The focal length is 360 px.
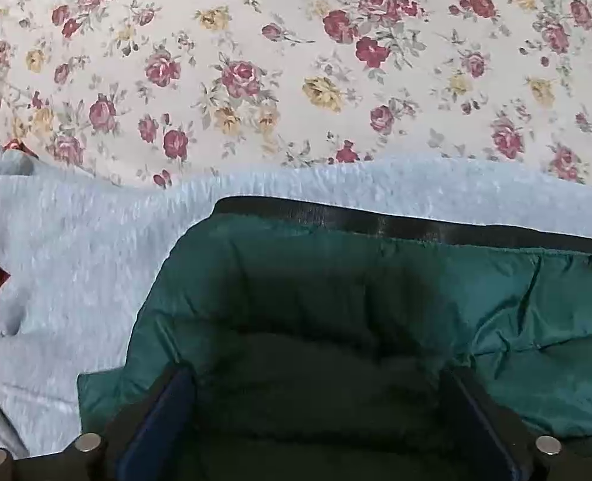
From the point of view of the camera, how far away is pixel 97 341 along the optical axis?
0.18 meters

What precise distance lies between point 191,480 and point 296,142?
203mm

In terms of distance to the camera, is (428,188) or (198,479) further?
(428,188)

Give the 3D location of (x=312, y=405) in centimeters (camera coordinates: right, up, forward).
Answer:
(0.4, -4.9, 9.9)

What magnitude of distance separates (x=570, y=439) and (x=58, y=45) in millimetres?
420

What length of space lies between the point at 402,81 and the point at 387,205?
3.62 inches

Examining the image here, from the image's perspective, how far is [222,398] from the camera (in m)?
0.10

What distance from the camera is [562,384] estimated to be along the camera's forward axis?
10.2 centimetres

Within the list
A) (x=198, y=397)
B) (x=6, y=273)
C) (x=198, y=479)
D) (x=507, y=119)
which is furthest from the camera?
(x=507, y=119)

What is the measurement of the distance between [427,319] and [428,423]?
0.04 meters

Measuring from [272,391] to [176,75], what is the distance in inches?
8.85

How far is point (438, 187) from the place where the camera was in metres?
0.21

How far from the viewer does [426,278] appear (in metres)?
0.12

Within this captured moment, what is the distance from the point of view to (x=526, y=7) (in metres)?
0.20

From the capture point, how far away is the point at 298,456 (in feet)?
0.30

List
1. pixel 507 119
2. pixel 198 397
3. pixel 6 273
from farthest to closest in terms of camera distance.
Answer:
pixel 507 119
pixel 6 273
pixel 198 397

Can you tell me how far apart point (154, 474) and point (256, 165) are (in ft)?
0.65

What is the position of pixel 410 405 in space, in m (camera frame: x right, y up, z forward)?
(0.036, -0.051, 0.101)

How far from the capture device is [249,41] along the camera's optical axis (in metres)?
0.23

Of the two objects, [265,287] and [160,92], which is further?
[160,92]

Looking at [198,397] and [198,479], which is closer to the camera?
[198,479]

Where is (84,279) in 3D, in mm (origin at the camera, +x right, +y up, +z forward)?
(-126, -20, 188)

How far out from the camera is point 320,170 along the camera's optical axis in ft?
0.71
